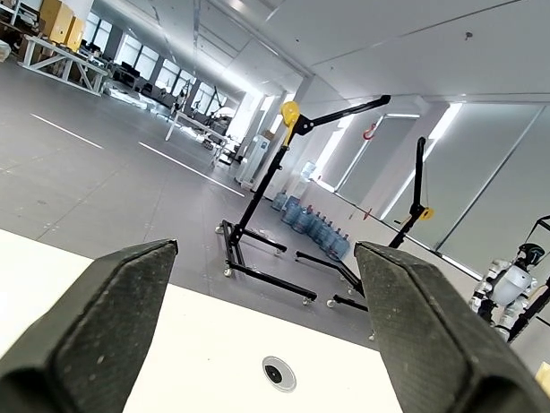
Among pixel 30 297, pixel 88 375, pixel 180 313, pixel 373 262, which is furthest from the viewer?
pixel 180 313

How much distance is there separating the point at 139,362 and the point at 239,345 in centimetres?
36.4

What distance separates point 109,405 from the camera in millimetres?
60

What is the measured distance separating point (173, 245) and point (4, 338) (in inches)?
11.06

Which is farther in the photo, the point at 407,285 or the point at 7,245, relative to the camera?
the point at 7,245

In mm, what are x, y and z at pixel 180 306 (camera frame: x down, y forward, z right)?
(154, 405, -144)

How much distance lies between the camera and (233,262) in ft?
7.155

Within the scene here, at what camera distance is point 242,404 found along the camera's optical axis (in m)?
0.308

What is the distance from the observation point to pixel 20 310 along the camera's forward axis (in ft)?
0.898

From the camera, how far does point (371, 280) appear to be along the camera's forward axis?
0.287 feet

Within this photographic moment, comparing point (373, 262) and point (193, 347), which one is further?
point (193, 347)

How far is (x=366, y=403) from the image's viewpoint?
422 mm

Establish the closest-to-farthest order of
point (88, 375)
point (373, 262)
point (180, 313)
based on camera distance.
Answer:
1. point (88, 375)
2. point (373, 262)
3. point (180, 313)

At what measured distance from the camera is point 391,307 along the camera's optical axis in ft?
0.241

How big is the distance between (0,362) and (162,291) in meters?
0.040

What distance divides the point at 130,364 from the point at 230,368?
1.082 ft

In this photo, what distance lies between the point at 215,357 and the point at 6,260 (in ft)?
0.924

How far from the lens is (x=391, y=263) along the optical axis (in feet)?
0.253

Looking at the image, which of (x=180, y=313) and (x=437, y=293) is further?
(x=180, y=313)

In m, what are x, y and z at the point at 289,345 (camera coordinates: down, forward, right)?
(0.241, 0.456, 0.026)

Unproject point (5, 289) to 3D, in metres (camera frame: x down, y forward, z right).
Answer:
(0.091, 0.285, -0.294)

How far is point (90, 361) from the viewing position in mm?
58

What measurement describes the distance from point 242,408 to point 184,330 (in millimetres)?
126
